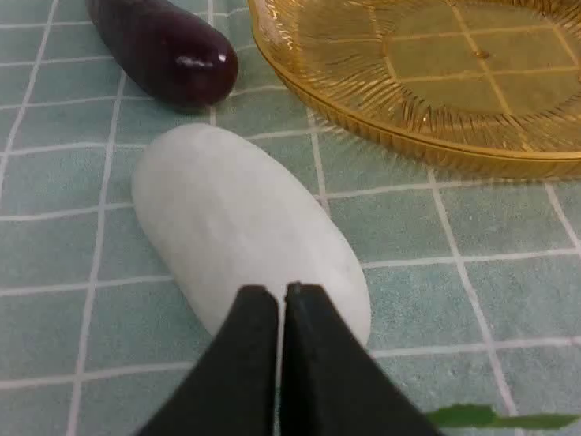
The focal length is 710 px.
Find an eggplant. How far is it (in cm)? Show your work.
Location: (156, 34)
Edges: (126, 73), (174, 5)
Size in pixels = sqrt((174 - 126)**2 + (73 - 5)**2) = 83 px
Physical size ~ 4.0 cm
Distance from the camera = focal length * physical size / size in pixels = 710 * 4.0 / 83 = 34.2 cm
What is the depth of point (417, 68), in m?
0.374
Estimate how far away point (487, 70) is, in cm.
36.9
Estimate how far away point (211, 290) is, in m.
0.224
